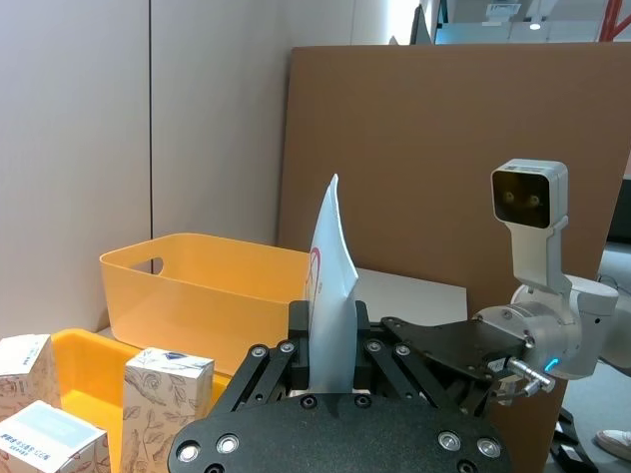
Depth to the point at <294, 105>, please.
Approximately 96.4 centimeters.
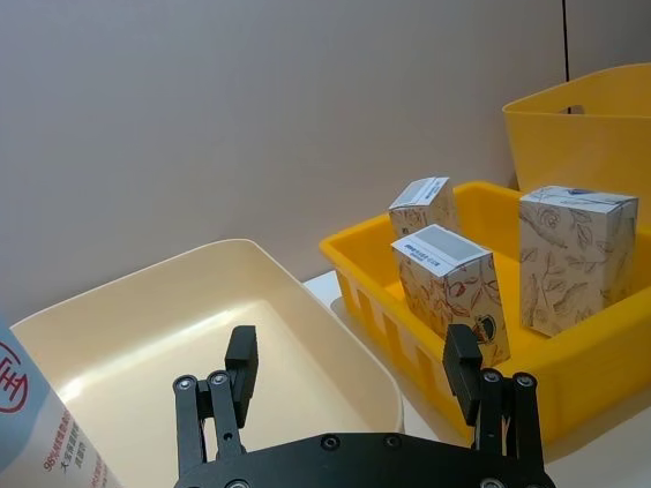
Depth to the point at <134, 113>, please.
Approximately 40.9 centimeters.
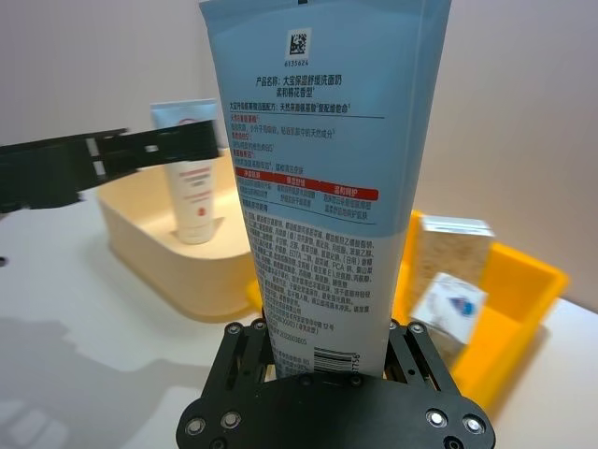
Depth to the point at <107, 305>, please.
Approximately 36.8 centimeters.
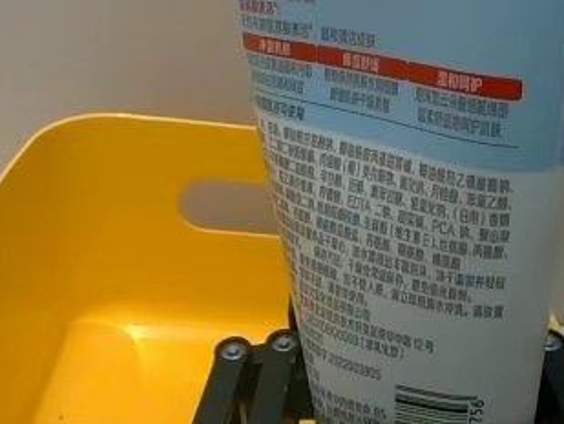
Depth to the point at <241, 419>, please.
Approximately 14.6 centimeters.
